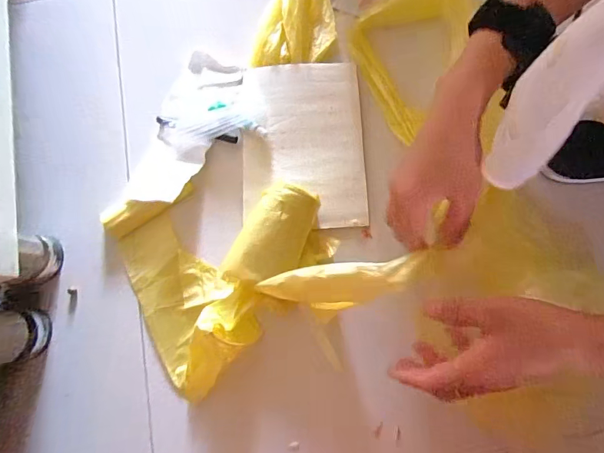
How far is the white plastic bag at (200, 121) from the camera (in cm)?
42.7
